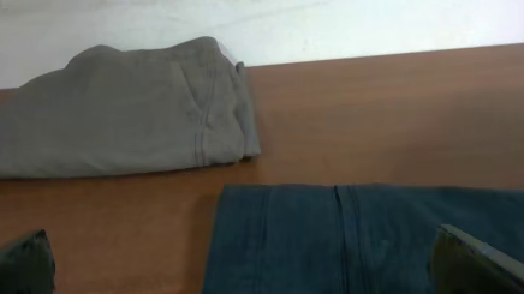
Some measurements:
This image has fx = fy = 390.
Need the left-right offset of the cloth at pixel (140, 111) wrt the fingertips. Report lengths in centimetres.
left: 12.3 centimetres
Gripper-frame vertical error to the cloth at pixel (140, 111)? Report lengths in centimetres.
down: 13.0 centimetres
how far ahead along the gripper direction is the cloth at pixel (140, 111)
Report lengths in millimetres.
343 millimetres
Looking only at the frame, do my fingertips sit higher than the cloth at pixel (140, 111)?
no
